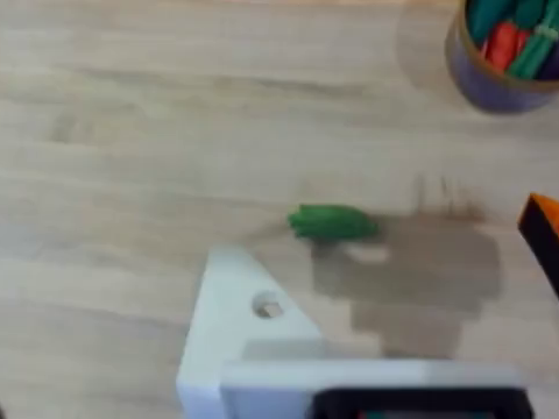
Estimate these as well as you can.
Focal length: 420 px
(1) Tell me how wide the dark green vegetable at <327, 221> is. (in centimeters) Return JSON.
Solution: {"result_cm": 4.4}
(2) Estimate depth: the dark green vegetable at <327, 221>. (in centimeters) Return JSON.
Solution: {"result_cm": 45.4}
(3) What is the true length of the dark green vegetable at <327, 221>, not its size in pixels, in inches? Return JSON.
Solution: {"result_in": 3.9}
